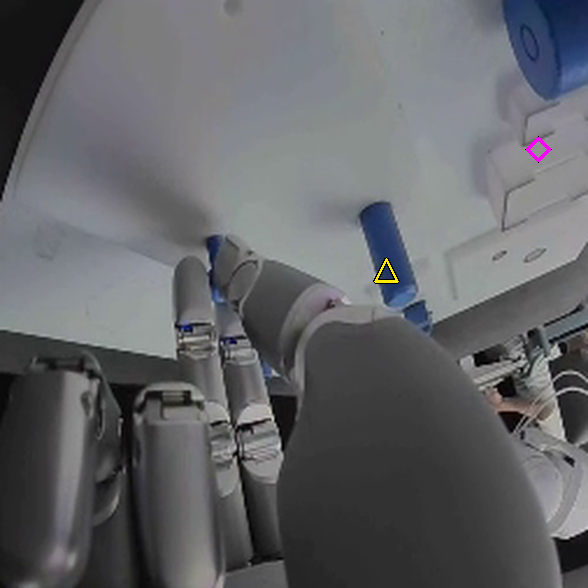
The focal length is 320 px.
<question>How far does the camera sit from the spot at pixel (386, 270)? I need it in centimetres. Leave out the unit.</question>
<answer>13.2</answer>
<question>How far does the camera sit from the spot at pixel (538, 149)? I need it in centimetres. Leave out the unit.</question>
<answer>12.0</answer>
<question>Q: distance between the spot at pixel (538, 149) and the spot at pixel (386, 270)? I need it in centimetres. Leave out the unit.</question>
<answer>9.2</answer>
